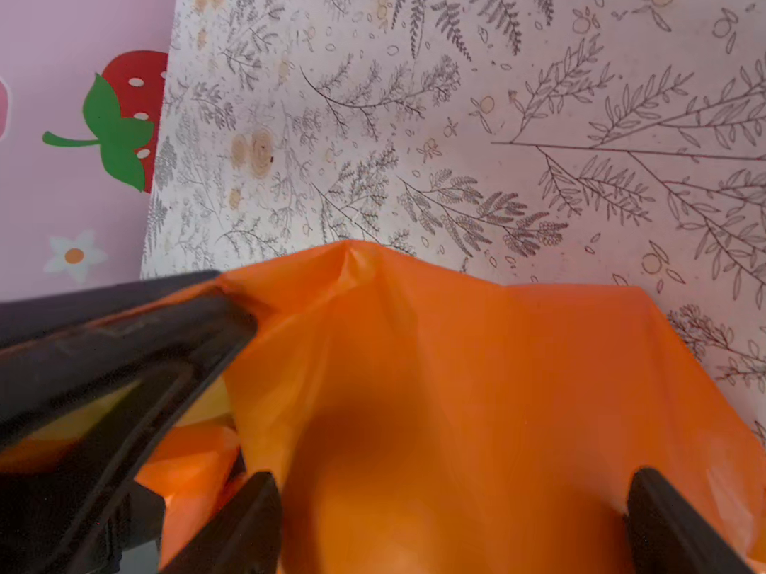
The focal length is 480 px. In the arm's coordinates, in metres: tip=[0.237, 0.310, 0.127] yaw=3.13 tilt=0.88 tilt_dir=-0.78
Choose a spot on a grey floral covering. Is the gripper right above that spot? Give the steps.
Grey floral covering: at (742, 64)
Going straight down, the gripper lands at: (457, 503)
Offset right in the image ≈ 0.036 m
Offset up in the image ≈ 0.113 m
Image right, in the arm's axes = (cos(yaw), sin(yaw)) = (cos(3.13), sin(3.13)) = (-1.000, 0.012)
Image up, in the arm's axes = (-sin(yaw), cos(yaw)) = (-0.012, -1.000)
Move = offset right * image right + offset up * image up = 0.036 * (-1.000, 0.012) + 0.113 * (-0.012, -1.000) = (-0.037, -0.113) m
Goal = tip + move = (0.237, 0.310) + (-0.037, -0.113) = (0.200, 0.197) m
Length of the move = sqrt((-0.037)^2 + (-0.113)^2) = 0.119 m
Lined up (within 0.02 m)? 0.119 >= 0.02, so no
